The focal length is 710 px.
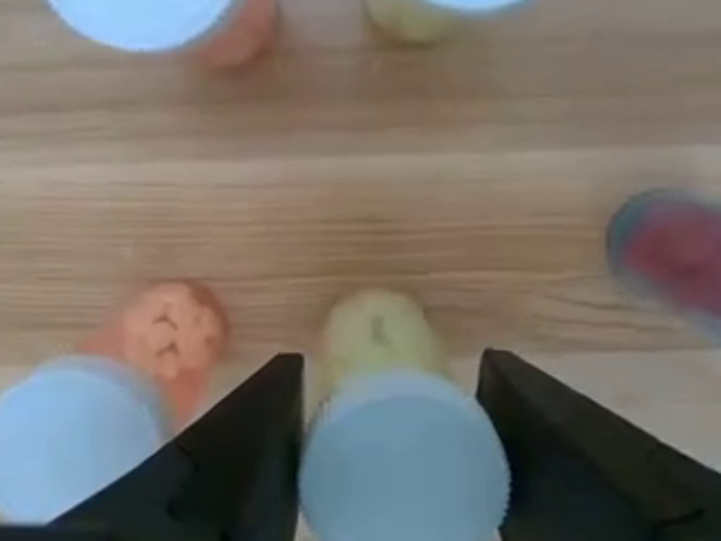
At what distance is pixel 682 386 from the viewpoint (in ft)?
0.513

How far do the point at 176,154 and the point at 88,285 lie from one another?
0.111 feet

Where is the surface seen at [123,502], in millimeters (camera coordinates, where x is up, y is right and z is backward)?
(-20, -21, -61)

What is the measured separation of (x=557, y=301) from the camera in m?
0.152

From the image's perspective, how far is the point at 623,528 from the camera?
0.208 feet

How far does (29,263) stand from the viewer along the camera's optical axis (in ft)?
0.476

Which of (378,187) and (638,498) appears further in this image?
(378,187)

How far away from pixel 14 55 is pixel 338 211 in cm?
7.2

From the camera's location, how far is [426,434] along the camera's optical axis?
0.082 meters

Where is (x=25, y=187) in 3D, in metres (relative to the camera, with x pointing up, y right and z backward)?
(0.017, -0.070, -0.142)

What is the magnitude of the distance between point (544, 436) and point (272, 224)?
8.2 cm

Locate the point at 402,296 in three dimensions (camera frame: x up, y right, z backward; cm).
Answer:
(-0.5, 0.8, -15.0)

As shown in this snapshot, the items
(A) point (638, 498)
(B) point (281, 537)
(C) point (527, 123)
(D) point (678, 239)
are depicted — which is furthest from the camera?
(C) point (527, 123)

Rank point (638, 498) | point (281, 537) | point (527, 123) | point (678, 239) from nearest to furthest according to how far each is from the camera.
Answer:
point (638, 498)
point (281, 537)
point (678, 239)
point (527, 123)

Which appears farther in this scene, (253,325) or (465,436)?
(253,325)

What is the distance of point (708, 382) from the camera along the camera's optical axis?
15.7cm

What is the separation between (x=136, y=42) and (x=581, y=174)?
0.098 m

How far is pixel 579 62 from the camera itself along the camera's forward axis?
0.142 metres

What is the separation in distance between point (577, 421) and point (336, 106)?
0.276ft

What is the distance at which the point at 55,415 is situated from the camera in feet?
0.290

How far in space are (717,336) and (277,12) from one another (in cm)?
9.7

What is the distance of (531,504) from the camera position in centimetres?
8.4
